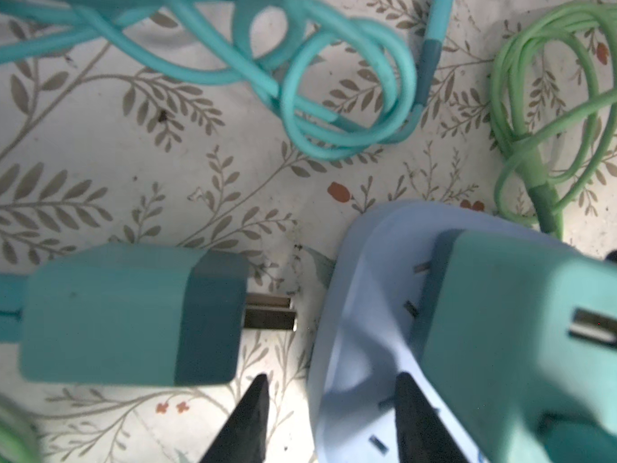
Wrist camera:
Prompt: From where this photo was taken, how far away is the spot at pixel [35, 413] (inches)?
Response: about 4.2 in

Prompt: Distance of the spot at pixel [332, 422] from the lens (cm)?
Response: about 9.5 cm

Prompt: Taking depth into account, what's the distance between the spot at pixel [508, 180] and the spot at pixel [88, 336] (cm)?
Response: about 16.3 cm

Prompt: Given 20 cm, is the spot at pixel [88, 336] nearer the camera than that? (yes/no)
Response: yes

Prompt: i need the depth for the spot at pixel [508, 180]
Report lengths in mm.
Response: about 136 mm

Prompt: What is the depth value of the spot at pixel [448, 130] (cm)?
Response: about 12.7 cm

